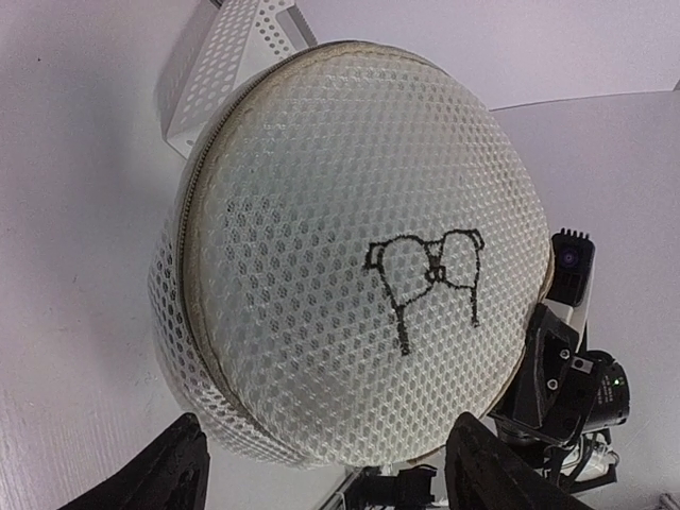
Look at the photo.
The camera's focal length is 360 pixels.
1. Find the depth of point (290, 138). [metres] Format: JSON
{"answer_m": 0.091}
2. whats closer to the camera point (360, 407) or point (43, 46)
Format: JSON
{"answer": "point (360, 407)"}
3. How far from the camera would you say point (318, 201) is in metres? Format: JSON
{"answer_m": 0.094}
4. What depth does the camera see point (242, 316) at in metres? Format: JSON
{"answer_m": 0.085}
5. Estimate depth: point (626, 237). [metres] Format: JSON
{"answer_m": 0.634}
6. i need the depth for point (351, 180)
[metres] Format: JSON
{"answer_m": 0.100}
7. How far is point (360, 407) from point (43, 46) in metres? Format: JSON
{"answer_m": 0.297}
